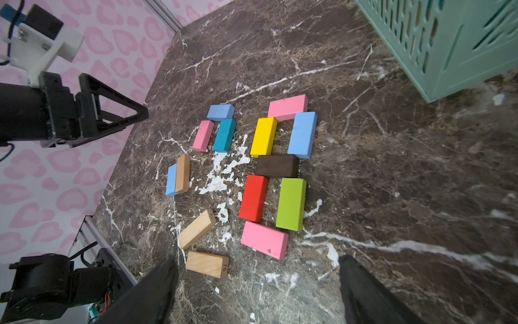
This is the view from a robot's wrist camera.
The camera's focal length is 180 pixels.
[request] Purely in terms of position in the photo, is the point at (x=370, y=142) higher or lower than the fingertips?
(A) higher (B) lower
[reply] A
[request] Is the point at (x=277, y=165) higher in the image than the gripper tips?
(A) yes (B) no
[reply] A
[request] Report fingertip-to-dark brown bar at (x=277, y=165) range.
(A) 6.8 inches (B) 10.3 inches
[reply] A
